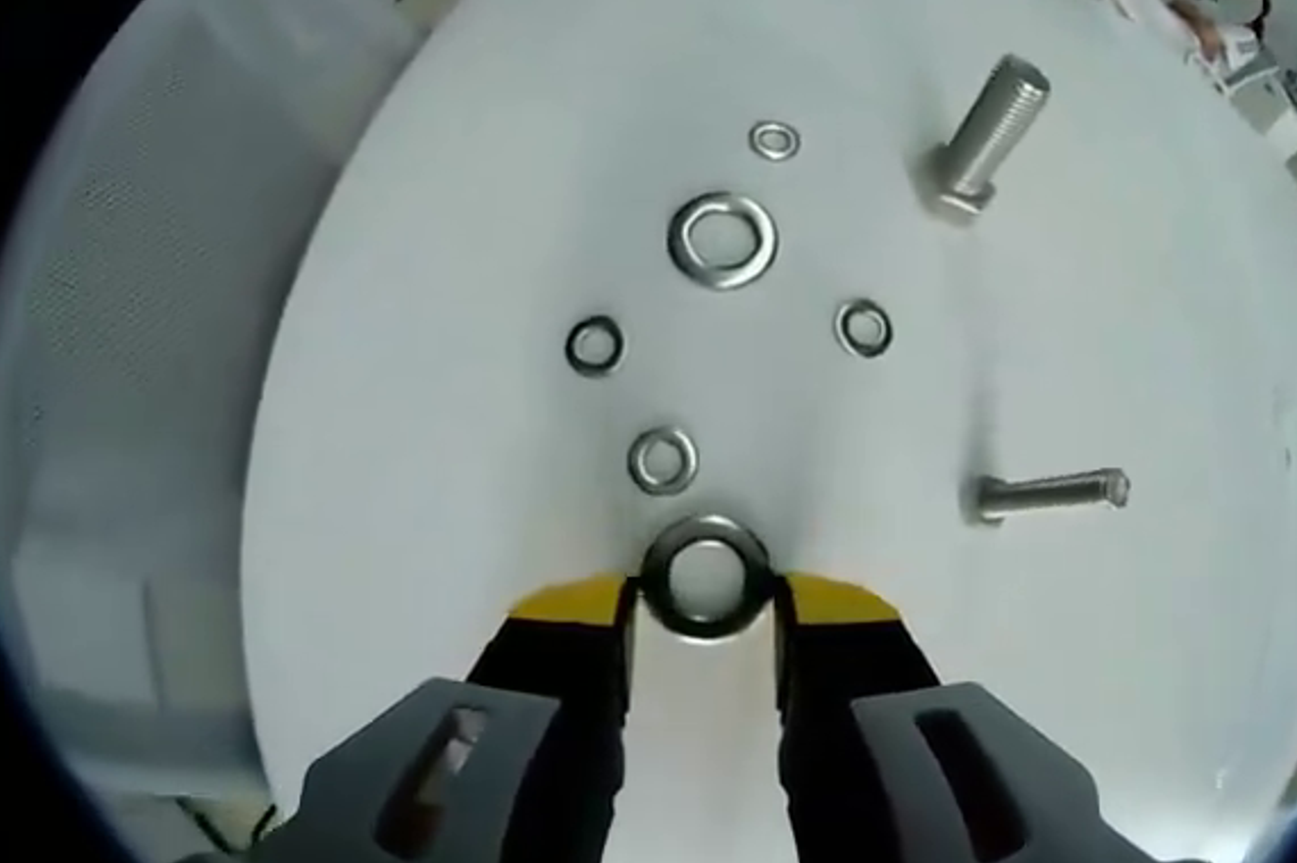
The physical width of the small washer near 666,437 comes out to 1.9 cm.
